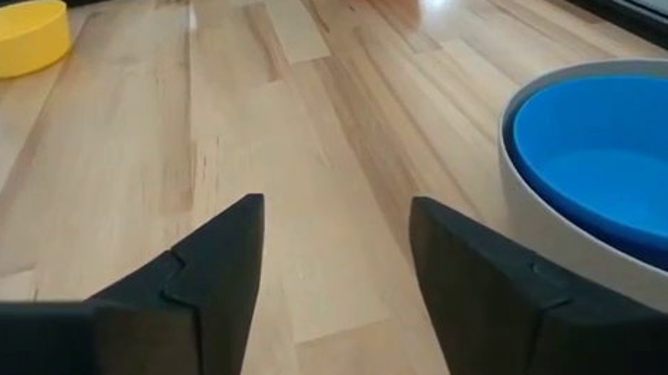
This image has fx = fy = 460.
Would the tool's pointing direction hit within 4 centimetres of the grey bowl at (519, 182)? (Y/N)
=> N
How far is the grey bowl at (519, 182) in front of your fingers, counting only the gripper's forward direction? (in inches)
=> 3.0 inches
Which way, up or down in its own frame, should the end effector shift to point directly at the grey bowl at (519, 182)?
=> down
